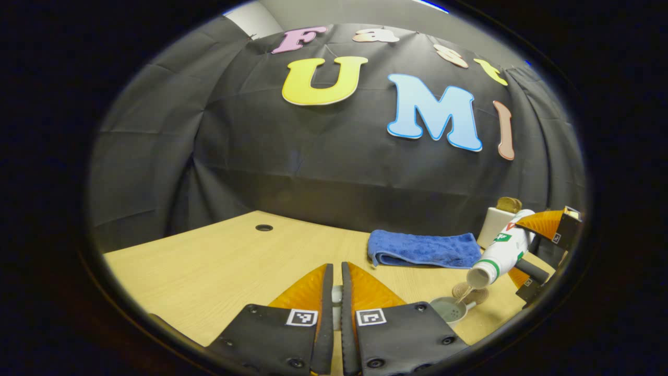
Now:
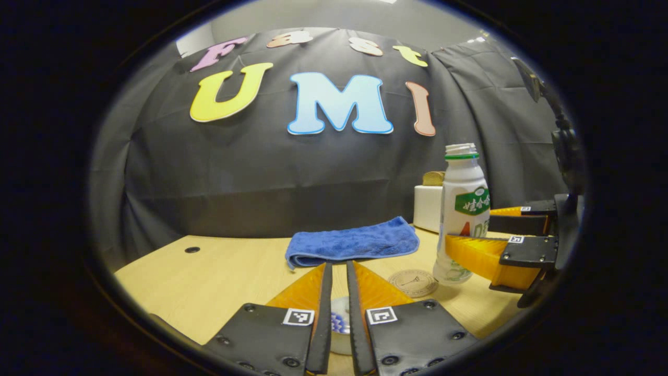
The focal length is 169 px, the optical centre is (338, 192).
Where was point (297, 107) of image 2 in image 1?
[397, 108]
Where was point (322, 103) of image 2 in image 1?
[421, 109]
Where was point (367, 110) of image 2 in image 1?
[461, 124]
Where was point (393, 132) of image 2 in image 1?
[481, 151]
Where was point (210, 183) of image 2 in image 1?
[298, 166]
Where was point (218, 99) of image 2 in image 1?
[313, 85]
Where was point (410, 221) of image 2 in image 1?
[476, 239]
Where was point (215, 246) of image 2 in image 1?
[290, 227]
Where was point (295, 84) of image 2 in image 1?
[393, 85]
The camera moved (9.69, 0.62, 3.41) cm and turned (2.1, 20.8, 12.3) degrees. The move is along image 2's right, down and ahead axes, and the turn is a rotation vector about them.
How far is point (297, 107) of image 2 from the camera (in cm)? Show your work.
Match in image 1: (397, 108)
Lens distortion: too large to triangulate
Depth by eye ≈ 57.4 cm
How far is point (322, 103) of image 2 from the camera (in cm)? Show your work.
Match in image 1: (421, 109)
Lens distortion: too large to triangulate
Depth by eye ≈ 58.8 cm
